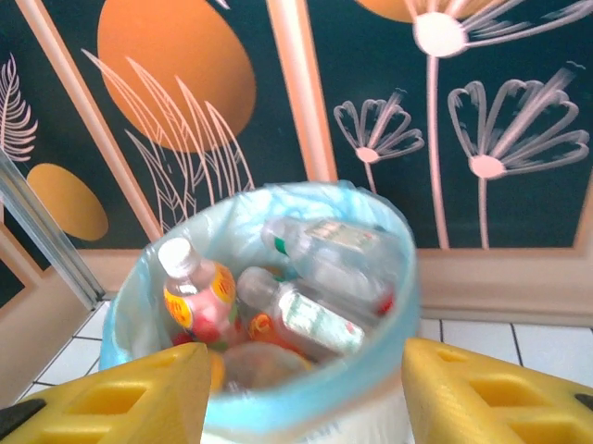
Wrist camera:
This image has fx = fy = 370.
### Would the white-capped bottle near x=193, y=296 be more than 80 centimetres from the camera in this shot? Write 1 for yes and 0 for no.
0

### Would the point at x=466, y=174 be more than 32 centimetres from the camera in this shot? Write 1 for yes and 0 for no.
1

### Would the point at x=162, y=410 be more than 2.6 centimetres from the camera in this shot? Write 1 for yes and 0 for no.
1

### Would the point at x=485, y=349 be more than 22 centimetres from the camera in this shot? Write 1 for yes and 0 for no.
1

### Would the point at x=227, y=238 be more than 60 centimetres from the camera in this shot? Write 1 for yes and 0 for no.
0

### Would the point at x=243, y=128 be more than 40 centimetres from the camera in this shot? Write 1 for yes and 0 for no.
1

